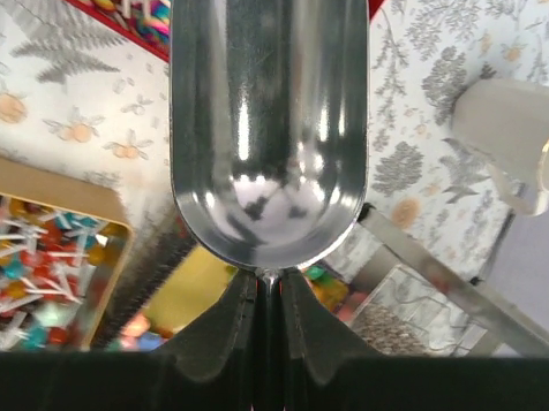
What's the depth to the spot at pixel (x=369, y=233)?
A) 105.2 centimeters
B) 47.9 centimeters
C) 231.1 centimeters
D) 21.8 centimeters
B
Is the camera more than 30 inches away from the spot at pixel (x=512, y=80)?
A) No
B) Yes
A
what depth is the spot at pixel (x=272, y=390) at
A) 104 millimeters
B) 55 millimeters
A
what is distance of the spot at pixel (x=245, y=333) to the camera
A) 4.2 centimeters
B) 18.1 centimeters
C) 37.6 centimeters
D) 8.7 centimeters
D
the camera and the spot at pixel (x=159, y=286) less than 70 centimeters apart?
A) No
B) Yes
B
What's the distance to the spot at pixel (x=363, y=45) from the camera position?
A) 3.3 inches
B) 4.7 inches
B
